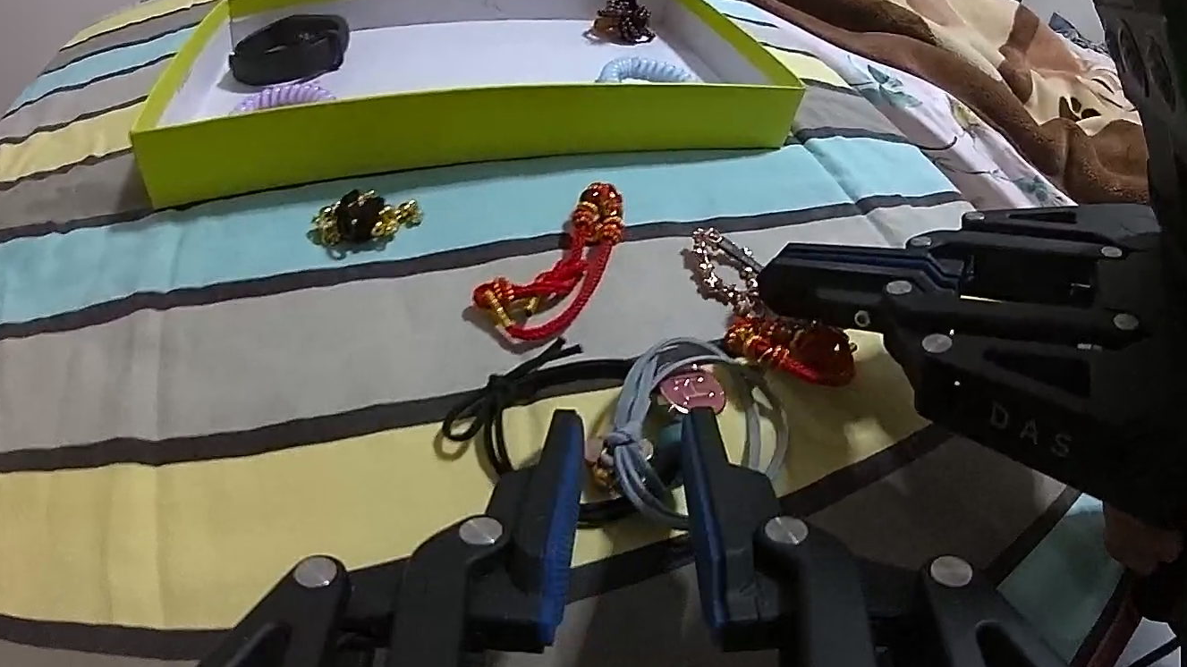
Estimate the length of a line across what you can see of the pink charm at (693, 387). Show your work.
Physical size ≈ 1.8 cm
Edges: (659, 385), (724, 390)
Size in pixels = √((724 − 659)² + (390 − 385)²) = 65 px
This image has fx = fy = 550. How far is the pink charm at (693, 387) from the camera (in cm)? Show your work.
Distance = focal length × physical size / size in pixels = 550 × 1.8 / 65 = 15.2 cm
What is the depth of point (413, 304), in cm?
15.1
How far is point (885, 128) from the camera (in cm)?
29.6
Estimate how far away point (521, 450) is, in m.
0.13
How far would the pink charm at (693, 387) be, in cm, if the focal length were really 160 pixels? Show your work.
Distance = focal length × physical size / size in pixels = 160 × 1.8 / 65 = 4.4 cm
